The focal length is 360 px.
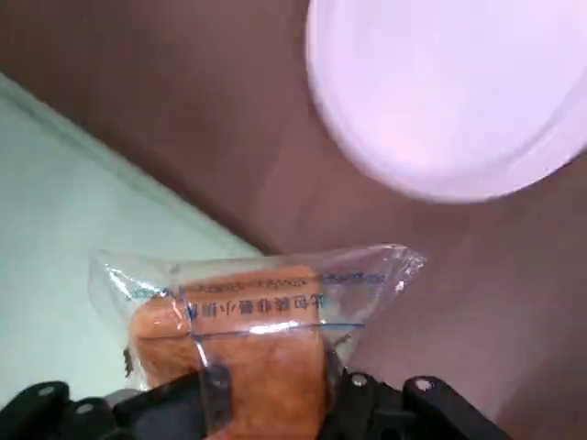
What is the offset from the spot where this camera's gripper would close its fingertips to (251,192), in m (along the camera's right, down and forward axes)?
(-0.019, -0.074, 0.073)

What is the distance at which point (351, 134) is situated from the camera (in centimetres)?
21.8

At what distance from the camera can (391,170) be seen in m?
0.219

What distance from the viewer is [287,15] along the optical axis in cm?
21.4

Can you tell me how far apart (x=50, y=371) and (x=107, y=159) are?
154mm

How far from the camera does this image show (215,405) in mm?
111

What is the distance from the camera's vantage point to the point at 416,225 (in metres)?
0.233

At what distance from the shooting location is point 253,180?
0.228 m

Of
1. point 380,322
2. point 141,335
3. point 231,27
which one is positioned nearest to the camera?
point 141,335

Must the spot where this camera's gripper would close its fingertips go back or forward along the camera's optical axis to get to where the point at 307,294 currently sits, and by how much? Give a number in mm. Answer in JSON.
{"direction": "back", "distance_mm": 21}

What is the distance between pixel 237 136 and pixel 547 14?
200 mm

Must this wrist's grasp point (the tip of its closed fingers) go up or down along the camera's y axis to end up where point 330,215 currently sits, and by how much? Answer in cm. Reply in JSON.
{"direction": "up", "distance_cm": 5.8}

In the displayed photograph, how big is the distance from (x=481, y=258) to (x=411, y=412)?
0.172m

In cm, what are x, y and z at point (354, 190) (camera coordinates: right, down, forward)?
(3.9, -2.0, 22.9)

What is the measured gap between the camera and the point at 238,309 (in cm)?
12.7

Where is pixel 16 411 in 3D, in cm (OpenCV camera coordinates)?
(-7.0, 4.8, 8.9)

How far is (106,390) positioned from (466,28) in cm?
33.4

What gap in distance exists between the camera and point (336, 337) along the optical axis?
135 mm

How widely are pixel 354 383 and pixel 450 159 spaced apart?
0.549 feet

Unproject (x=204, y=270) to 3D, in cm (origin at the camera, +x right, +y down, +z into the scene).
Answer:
(-5.8, 3.2, 22.8)

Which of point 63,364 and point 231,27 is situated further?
point 63,364

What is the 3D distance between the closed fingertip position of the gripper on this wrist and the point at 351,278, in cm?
4.7

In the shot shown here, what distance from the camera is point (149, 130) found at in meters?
0.224

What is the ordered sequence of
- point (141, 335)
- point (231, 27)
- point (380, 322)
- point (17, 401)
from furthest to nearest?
point (380, 322), point (231, 27), point (141, 335), point (17, 401)

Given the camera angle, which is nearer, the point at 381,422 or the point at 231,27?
the point at 381,422

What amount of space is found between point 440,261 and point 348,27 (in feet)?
0.522

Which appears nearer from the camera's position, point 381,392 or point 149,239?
point 381,392
